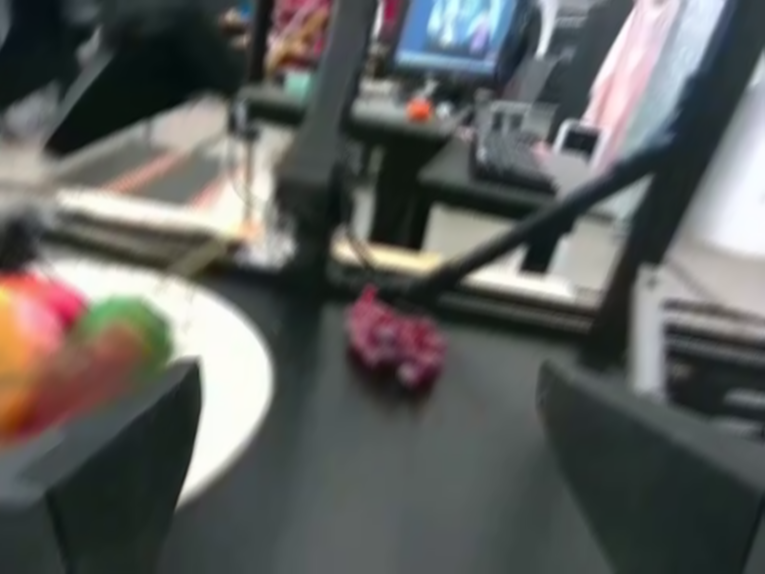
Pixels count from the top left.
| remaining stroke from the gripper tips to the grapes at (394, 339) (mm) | 333 |
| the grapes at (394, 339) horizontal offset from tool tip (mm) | 50 to the right |
